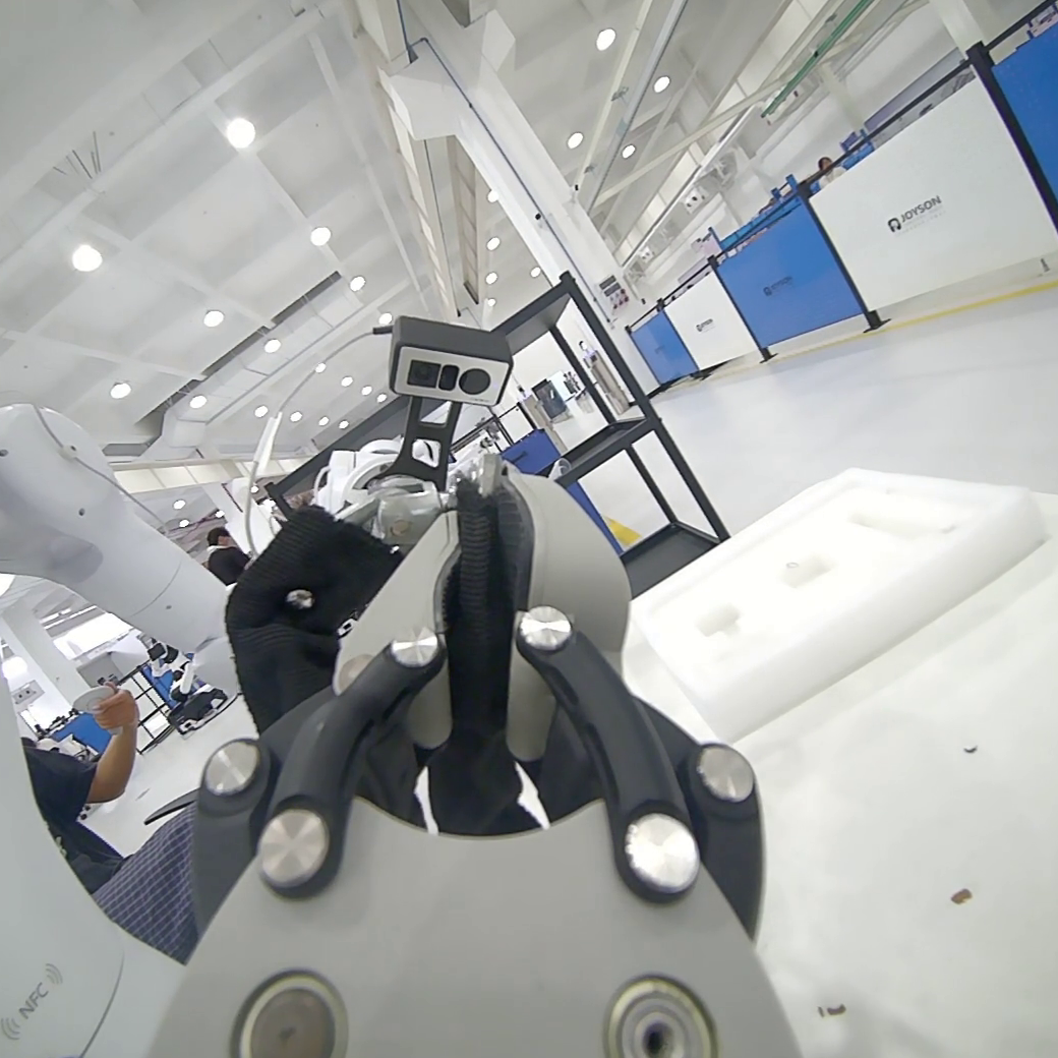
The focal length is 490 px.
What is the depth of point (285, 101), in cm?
270.3
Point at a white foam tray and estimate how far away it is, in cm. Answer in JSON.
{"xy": [839, 581], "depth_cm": 39.8}
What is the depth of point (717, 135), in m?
4.653
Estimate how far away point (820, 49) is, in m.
3.528
